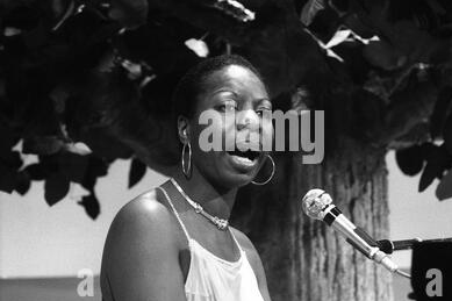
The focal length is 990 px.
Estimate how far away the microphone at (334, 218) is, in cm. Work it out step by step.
Edge pixels: (301, 200), (409, 276)
Physical size across the line of sight ≈ 25.1 cm
Size in the image = √((409 - 301)² + (276 - 200)²) = 132 px
Distance = focal length · physical size / size in the image = 990 · 25.1 / 132 = 188.2 cm
